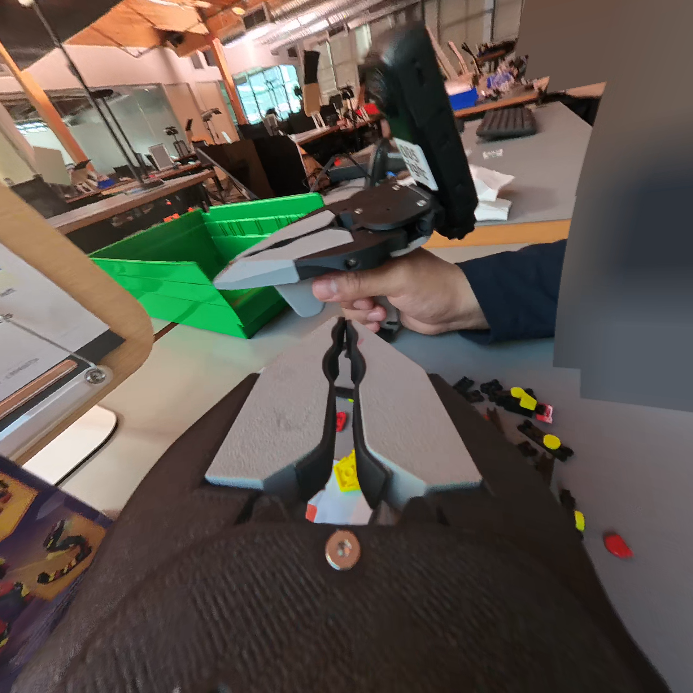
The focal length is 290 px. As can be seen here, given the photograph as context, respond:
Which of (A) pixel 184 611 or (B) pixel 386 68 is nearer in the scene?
(A) pixel 184 611

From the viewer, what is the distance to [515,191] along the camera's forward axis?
1.531ft

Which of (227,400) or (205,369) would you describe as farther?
(205,369)

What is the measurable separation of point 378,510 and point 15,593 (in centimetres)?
17.8

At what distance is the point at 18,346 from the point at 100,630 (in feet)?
0.810

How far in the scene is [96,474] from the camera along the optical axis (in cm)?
23.0

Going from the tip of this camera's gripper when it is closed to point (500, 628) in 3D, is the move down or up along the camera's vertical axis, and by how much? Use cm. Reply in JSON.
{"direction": "down", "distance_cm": 5.5}

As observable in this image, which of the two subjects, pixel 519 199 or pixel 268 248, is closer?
pixel 268 248

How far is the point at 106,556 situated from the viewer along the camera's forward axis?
0.172 ft

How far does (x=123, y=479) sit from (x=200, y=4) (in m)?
7.853

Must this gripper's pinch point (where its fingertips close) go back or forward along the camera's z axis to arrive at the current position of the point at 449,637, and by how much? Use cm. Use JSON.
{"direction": "back", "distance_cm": 11.1}

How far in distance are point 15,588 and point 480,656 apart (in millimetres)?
213

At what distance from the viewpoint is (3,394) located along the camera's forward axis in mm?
185

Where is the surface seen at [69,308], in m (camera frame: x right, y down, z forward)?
(-0.213, -0.029, 0.224)

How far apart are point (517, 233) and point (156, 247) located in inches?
21.41

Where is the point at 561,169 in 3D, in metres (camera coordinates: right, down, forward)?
(0.371, -0.306, 0.501)

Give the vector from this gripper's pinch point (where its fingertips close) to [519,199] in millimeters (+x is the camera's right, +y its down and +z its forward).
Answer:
(261, -207, 286)

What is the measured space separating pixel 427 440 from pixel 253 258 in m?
0.168

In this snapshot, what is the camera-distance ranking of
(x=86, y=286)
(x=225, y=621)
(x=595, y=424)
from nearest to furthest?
(x=225, y=621)
(x=595, y=424)
(x=86, y=286)

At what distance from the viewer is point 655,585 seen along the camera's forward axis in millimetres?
121

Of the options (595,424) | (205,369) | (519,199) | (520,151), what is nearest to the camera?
(595,424)

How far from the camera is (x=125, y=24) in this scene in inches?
189.44

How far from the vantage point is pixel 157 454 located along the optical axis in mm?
233

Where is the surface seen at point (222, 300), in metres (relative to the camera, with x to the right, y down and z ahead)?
(-0.126, -0.046, 0.295)

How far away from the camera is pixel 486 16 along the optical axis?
16.371ft

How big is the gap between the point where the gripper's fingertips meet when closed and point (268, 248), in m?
0.094

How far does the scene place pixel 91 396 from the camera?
213 mm
